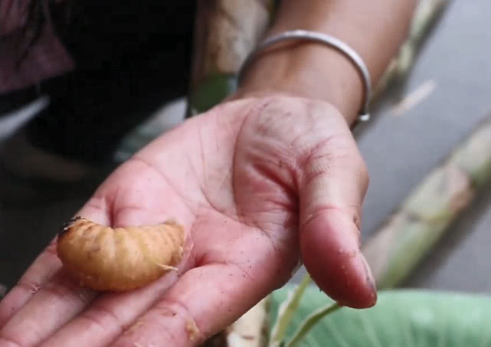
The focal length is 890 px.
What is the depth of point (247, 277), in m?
0.339
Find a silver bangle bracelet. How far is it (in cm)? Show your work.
Location: (323, 40)
Edges: (263, 40), (371, 79)
Size in the image = sqrt((371 - 263)^2 + (79 - 40)^2) = 115 px
Physical size: about 5.8 cm
Distance = focal length * physical size / size in the image = 890 * 5.8 / 115 = 44.9 cm
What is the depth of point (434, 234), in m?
0.587
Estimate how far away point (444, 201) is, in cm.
59.0
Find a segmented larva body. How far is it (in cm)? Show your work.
Location: (118, 253)
Edges: (58, 254), (181, 253)
Size in the image = sqrt((181 - 58)^2 + (254 - 253)^2) = 123 px
Physical size: about 4.8 cm
Distance = focal length * physical size / size in the image = 890 * 4.8 / 123 = 34.7 cm
